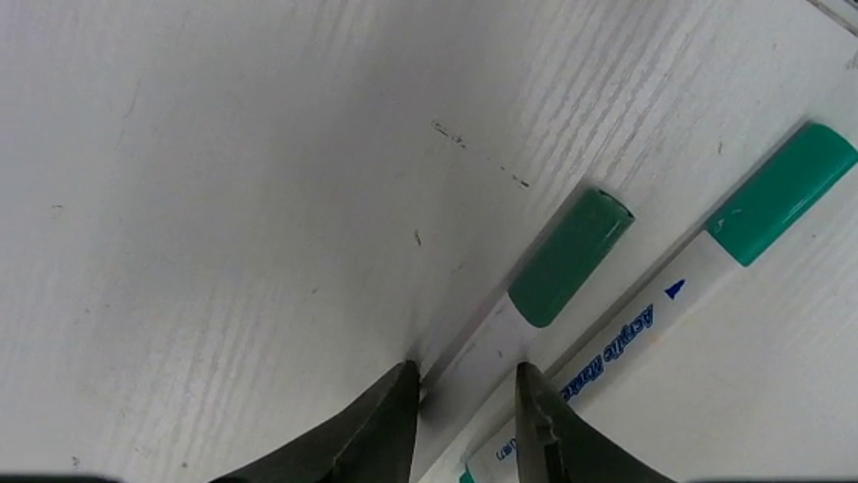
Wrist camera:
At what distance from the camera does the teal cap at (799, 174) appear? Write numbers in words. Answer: Twelve centimetres
